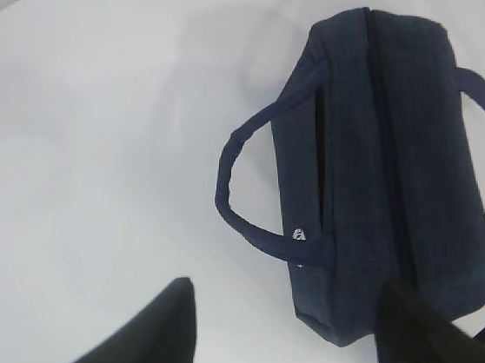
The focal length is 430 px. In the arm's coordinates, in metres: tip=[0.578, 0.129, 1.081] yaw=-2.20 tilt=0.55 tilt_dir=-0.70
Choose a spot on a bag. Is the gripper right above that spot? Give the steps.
Bag: at (381, 203)
Spot straight below the gripper: (267, 281)
Offset right in the image ≈ 0.076 m
Offset up in the image ≈ 0.058 m
Image right, in the arm's axes = (cos(yaw), sin(yaw)) = (cos(-2.20), sin(-2.20)) = (-0.589, -0.808)
Image up, in the arm's axes = (-sin(yaw), cos(yaw)) = (0.808, -0.589)
Move = offset right × image right + offset up × image up = 0.076 × (-0.589, -0.808) + 0.058 × (0.808, -0.589) = (0.002, -0.096) m
Target = tip + move = (0.578, 0.129) + (0.002, -0.096) = (0.580, 0.033) m
Distance to move = √(0.002² + (-0.096)²) = 0.096 m
Lined up (within 0.02 m)? 0.096 ≥ 0.02, so no
